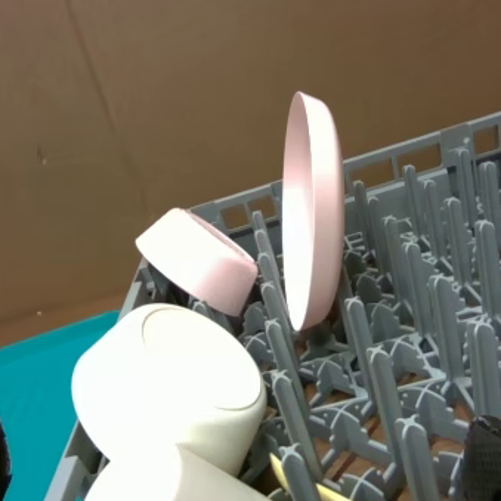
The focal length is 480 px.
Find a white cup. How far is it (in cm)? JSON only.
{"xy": [167, 386], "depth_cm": 25.2}
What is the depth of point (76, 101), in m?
0.56
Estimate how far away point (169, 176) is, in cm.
59.5
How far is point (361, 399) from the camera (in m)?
0.32
